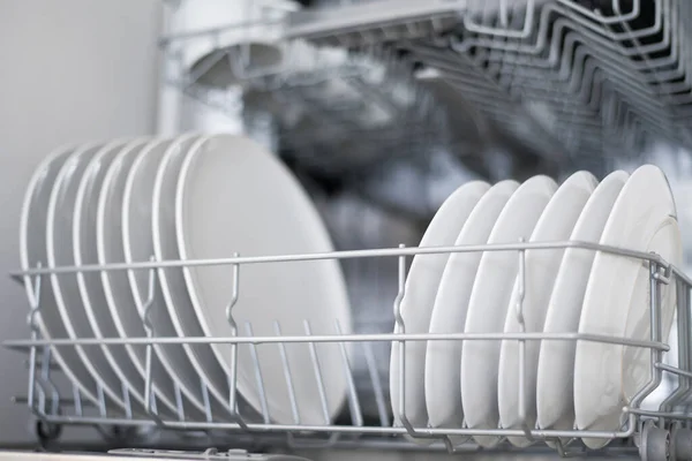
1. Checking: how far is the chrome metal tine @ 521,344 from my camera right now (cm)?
98.8 cm
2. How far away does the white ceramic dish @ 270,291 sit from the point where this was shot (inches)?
50.5 in
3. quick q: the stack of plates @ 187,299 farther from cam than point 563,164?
No
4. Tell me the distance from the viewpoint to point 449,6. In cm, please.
124.8 cm
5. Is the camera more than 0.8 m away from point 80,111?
Yes
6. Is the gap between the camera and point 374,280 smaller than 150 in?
Yes
